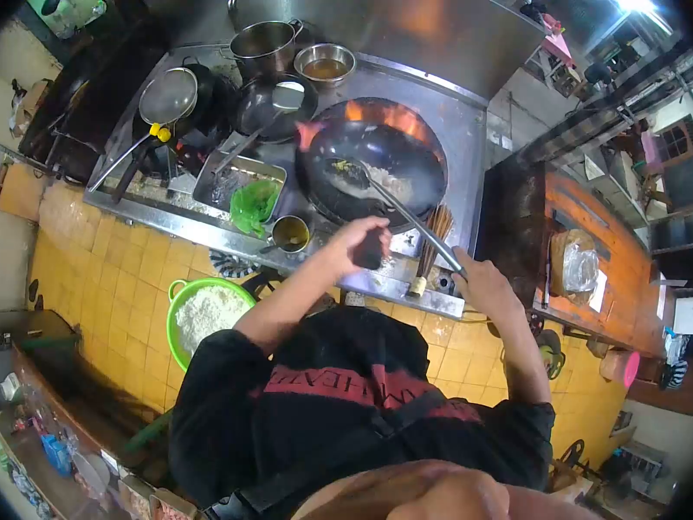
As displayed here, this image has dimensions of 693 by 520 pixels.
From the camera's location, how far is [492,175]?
944mm

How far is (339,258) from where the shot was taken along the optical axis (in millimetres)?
416

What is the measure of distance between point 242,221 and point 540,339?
174.2 centimetres

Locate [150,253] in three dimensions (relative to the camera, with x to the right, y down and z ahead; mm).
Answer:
(-1164, -40, 1284)

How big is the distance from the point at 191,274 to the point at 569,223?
1.811m

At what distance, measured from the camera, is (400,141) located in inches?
28.93

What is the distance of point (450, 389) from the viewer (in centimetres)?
138.6

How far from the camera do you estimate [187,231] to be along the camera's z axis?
683mm

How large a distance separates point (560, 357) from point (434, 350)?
0.936 m

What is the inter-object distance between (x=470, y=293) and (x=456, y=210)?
0.502m

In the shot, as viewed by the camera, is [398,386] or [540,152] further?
[540,152]

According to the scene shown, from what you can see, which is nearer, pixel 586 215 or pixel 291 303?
pixel 291 303

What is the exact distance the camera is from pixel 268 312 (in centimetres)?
39.0

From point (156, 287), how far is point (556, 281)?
6.173 ft

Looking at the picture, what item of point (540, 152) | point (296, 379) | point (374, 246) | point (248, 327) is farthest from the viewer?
point (540, 152)

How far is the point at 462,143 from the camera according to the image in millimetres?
825

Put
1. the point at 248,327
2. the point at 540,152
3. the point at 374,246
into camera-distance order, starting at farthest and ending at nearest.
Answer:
1. the point at 540,152
2. the point at 374,246
3. the point at 248,327

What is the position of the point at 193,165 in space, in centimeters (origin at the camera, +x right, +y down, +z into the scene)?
(-46.1, -28.7, 67.6)

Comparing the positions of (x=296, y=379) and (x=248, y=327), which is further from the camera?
(x=248, y=327)

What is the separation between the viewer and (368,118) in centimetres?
72.4

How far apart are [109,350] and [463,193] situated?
2213mm

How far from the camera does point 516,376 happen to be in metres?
0.340

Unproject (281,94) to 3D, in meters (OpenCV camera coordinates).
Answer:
(-0.211, -0.543, 0.738)
